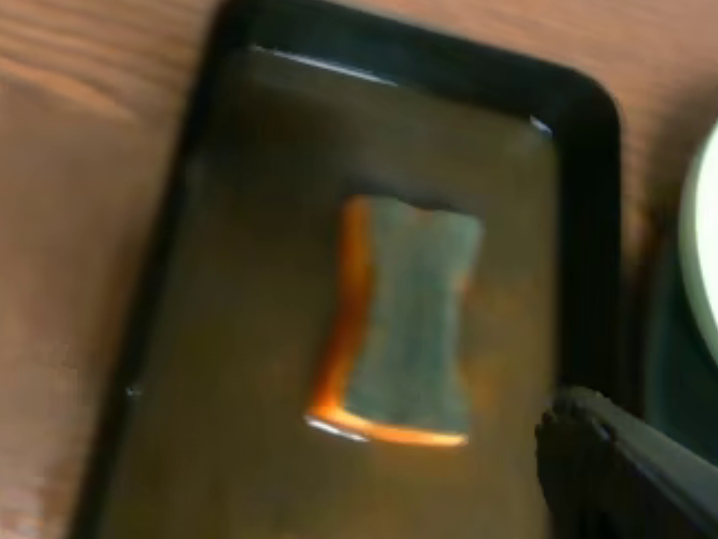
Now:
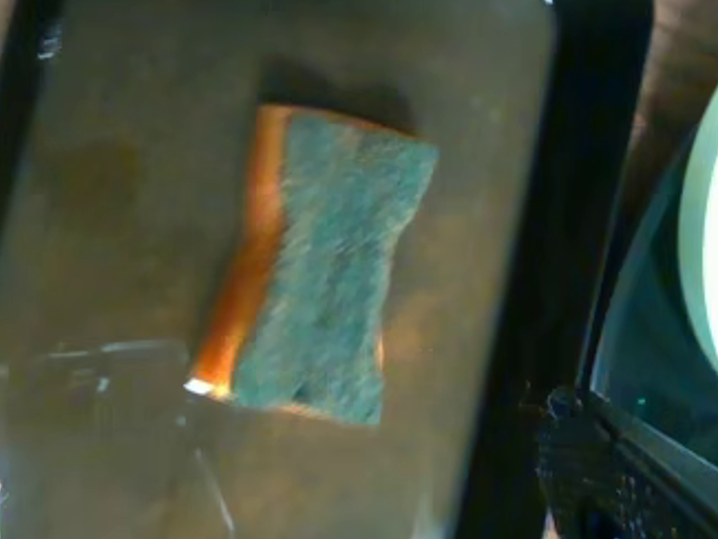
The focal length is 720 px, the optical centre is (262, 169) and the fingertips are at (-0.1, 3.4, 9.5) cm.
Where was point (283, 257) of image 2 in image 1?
[374, 301]
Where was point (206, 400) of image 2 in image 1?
[321, 434]
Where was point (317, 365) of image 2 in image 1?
[409, 385]
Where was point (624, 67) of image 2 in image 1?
[606, 161]
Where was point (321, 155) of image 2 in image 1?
[393, 225]
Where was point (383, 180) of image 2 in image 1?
[442, 242]
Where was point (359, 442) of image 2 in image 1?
[452, 475]
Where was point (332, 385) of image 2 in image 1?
[423, 402]
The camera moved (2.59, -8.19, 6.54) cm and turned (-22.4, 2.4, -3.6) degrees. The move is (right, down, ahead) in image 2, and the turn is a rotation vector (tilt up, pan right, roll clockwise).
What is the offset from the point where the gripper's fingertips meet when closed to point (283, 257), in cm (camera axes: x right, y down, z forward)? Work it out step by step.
Same point in image 1: (374, 301)
Lens distortion: small
With the camera's turn undone = (374, 301) rotated by (22.4, -2.4, 3.6) degrees = (344, 22)
Parallax in y = 22 - 257 = -235 px
Pixels from centre = 22 - 169 = -147 px
Depth = (focal length · move down - pixels from centre · move ahead) / parallax = (720 · (-8.19) - (-147) · 6.54) / (-235) = (-5896.8 - (-961.38)) / (-235) = -4935.42 / (-235) = 21.0 cm
Right of the camera = (x - centre x) · depth / focal length = (283 - 262) · 21.0 / 720 = 0.6 cm
Down from the camera = (y - centre y) · depth / focal length = (257 - 169) · 21.0 / 720 = 2.6 cm
Offset = (right, down, depth) - fingertips = (0.6, 2.6, 21.0) - (-0.1, 3.4, 9.5) = (0.7, -0.8, 11.5) cm
Would the fingertips close on that exact spot? no
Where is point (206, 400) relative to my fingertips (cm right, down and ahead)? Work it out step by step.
Same point in image 1: (321, 434)
Lens distortion: small
With the camera's turn undone = (321, 434) rotated by (22.4, -2.4, 3.6) degrees = (281, 143)
Parallax in y = 143 - 400 = -257 px
Pixels from centre = 143 - 169 = -26 px
Depth = (focal length · move down - pixels from centre · move ahead) / parallax = (720 · (-8.19) - (-26) · 6.54) / (-257) = (-5896.8 - (-170.04)) / (-257) = -5726.76 / (-257) = 22.3 cm
Right of the camera = (x - centre x) · depth / focal length = (206 - 262) · 22.3 / 720 = -1.7 cm
Down from the camera = (y - centre y) · depth / focal length = (400 - 169) · 22.3 / 720 = 7.2 cm
Offset = (right, down, depth) - fingertips = (-1.7, 7.2, 22.3) - (-0.1, 3.4, 9.5) = (-1.6, 3.8, 12.8) cm
Would the fingertips close on that exact spot? no
